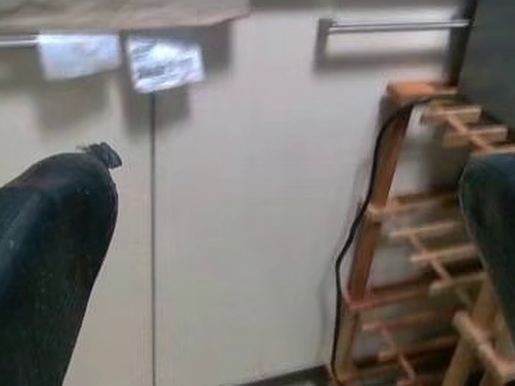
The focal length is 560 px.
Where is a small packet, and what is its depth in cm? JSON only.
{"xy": [163, 64], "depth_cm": 57.7}
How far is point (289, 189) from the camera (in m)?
0.74
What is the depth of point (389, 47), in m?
0.68
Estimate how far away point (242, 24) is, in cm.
60.7
